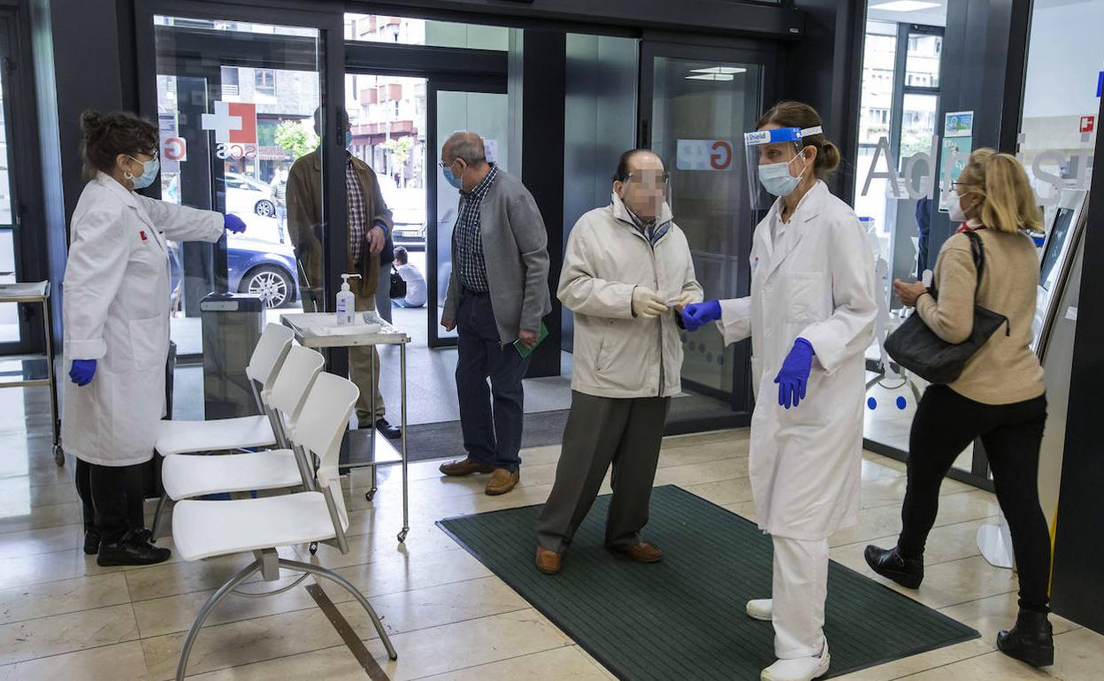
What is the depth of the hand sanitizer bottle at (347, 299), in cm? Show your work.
Opposite edges: (346, 274), (345, 325)
Physical span: about 21.1 cm
Span in pixels = sqrt((346 - 345)^2 + (325 - 274)^2) = 51 px
Focal length: about 970 px
Distance = focal length * physical span / span in pixels = 970 * 21.1 / 51 = 401.3 cm
